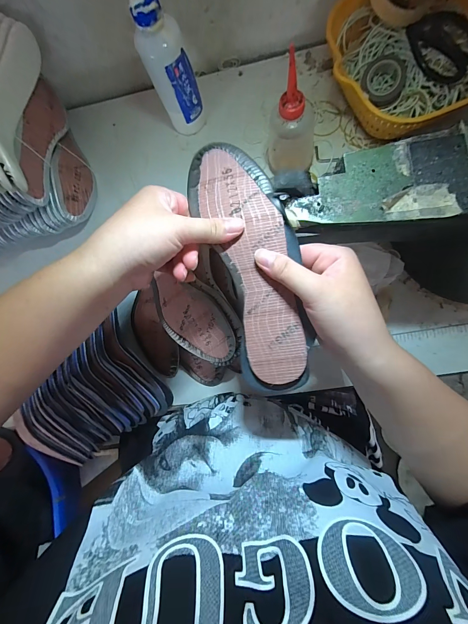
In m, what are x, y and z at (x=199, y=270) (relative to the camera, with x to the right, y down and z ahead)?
(-0.047, -0.057, 0.408)

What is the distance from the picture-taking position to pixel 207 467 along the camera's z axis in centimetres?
28.9

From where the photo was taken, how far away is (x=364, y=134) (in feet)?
1.405

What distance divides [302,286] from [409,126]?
0.966 feet

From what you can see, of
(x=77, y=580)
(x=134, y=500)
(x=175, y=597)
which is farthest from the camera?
(x=134, y=500)

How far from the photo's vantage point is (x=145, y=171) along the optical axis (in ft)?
1.570

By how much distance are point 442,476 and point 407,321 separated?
21.3 cm

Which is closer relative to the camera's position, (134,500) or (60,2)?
(134,500)

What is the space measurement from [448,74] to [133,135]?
1.483ft

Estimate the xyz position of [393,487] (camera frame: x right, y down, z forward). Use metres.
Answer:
(0.156, 0.171, 0.288)

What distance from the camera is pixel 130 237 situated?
215mm

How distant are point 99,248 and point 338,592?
0.260 m

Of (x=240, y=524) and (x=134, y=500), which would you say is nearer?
(x=240, y=524)

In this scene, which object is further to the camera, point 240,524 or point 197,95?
point 197,95

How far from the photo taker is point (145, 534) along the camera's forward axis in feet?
0.669

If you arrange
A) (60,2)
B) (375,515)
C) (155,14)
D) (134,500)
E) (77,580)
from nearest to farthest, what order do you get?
(77,580)
(375,515)
(134,500)
(155,14)
(60,2)

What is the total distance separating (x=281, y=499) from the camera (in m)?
0.227

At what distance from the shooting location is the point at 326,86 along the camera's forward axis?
1.464 feet

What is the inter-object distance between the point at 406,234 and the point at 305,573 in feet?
1.320

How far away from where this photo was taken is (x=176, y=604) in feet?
0.525

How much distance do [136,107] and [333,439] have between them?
0.569 metres

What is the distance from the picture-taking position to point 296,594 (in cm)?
17.4

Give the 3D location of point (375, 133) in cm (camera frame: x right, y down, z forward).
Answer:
(19.1, -24.1, 39.8)
